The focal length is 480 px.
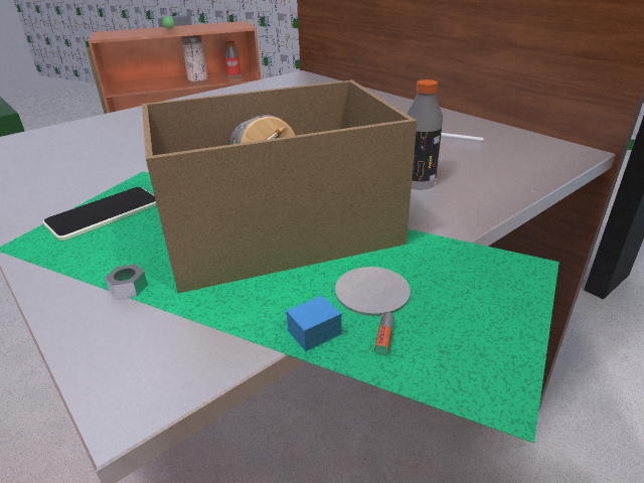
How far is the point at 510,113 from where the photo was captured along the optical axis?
1012mm

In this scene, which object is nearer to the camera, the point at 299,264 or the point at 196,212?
the point at 196,212

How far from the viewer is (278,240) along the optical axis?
0.574 m

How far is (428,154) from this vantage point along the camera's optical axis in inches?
29.38

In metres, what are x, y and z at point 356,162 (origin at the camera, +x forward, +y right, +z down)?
(0.554, 0.040, -0.091)

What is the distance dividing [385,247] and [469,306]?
0.144m

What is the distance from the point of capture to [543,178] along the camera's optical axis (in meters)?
0.803

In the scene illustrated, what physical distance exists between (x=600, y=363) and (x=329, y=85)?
4.194 ft

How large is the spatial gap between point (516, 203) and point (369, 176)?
0.955 feet

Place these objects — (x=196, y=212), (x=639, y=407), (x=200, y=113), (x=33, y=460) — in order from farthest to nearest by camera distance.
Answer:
1. (x=639, y=407)
2. (x=33, y=460)
3. (x=200, y=113)
4. (x=196, y=212)

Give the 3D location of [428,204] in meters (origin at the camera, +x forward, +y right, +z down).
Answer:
(0.736, 0.163, -0.056)

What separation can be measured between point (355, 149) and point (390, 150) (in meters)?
0.045

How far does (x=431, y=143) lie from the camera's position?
73.7cm

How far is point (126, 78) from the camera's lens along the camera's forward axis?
1.739 m

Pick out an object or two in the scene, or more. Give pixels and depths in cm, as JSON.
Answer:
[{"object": "battery", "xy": [384, 333], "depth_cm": 48.0}, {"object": "coaster", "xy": [372, 291], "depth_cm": 55.4}, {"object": "nut", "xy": [126, 286], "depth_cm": 55.2}, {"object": "block", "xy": [314, 322], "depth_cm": 47.6}]

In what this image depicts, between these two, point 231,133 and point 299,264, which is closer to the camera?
point 299,264

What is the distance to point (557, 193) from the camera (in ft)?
2.549

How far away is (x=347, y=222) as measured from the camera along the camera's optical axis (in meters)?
0.593
